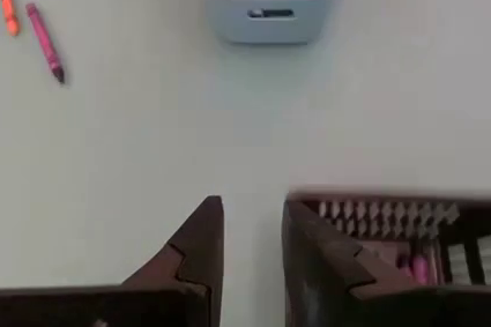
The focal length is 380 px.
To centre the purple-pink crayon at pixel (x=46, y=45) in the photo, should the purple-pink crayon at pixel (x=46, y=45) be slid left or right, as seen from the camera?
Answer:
right
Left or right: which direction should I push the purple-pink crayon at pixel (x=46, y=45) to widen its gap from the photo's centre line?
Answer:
left
